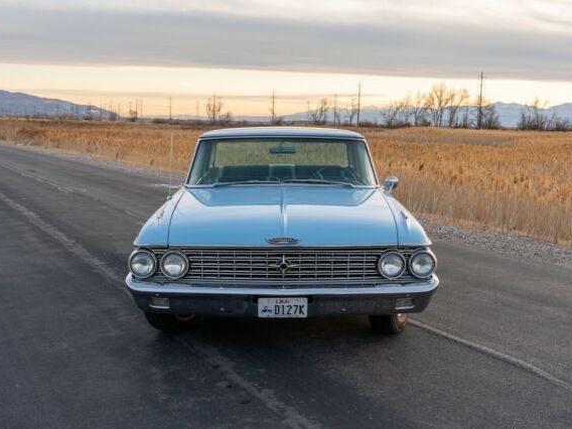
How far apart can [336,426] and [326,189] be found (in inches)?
102

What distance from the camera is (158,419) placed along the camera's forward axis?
3.85 metres

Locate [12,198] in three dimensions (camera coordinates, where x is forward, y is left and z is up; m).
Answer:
(14.43, 5.74, 0.33)

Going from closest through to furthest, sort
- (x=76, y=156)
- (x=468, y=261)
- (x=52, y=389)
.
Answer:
(x=52, y=389)
(x=468, y=261)
(x=76, y=156)

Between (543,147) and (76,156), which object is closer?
(76,156)

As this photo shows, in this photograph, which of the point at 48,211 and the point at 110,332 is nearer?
the point at 110,332

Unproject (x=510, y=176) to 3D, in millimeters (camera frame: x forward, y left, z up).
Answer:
(17279, -5668, 955)

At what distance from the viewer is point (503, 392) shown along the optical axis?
4.28 metres

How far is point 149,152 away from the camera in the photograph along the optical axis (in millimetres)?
32465

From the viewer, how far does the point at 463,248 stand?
31.9 ft

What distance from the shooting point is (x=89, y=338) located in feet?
17.4

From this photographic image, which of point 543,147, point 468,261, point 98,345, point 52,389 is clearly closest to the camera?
point 52,389

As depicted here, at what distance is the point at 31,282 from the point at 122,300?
1.33 m

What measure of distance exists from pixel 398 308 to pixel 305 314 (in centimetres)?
65

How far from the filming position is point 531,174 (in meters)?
20.1

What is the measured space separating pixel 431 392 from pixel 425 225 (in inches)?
317

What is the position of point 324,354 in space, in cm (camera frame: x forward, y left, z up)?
(489, -28, -100)

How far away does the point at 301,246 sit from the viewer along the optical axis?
452 cm

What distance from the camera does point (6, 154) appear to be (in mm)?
31333

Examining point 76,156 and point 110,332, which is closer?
point 110,332

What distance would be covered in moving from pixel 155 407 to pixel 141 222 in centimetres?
740

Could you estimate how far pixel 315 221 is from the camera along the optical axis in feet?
15.8

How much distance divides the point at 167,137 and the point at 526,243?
142 ft
